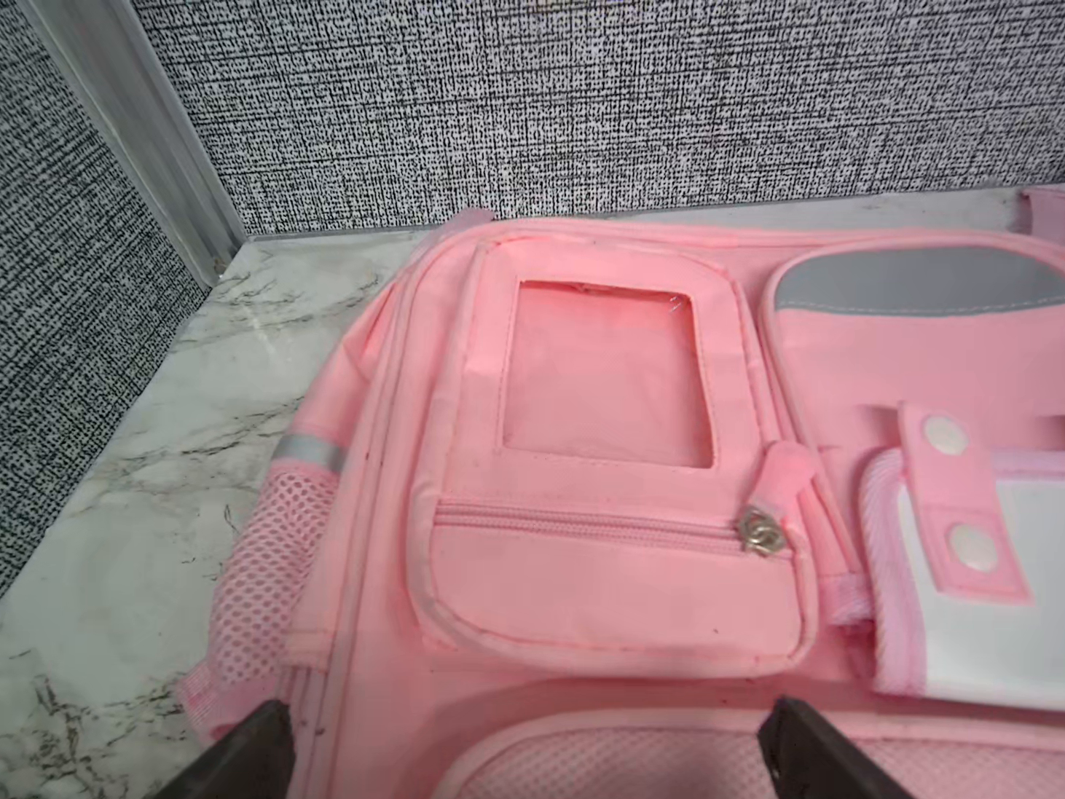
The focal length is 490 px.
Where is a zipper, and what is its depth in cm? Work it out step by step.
Position in the image: (748, 535)
Edge pixels: (436, 511), (783, 533)
Apparent size = sqrt((783 - 436)^2 + (533 - 511)^2) = 348 px
Physical size: about 9.0 cm
Distance from the camera = focal length * physical size / apparent size = 490 * 9.0 / 348 = 12.7 cm
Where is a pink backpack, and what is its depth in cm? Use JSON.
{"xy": [723, 468], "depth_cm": 13.9}
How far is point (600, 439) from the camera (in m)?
0.156
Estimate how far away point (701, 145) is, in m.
0.388
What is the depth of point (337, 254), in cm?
38.1
